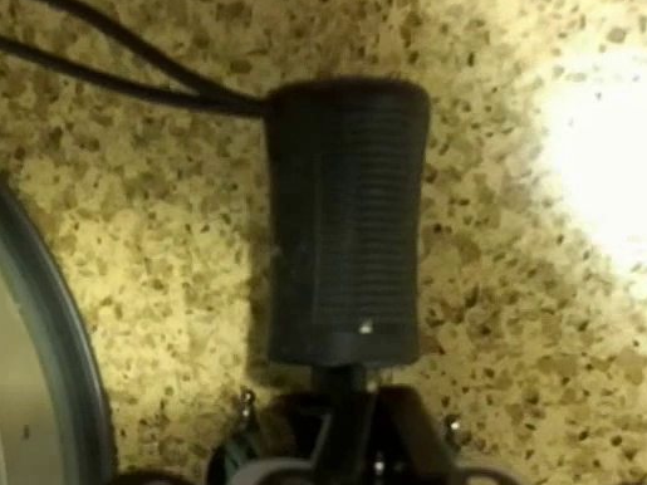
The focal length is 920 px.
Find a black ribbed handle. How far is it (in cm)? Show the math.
Position in the image: (347, 123)
Endpoints: (347, 78), (347, 365)
Size in pixels = 365 - 78 = 287 px
Physical size ~ 5.2 cm
Depth = focal length * physical size / size in pixels = 920 * 5.2 / 287 = 16.7 cm
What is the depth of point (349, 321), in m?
0.17
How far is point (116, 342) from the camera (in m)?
0.24
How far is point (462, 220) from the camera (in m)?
0.23
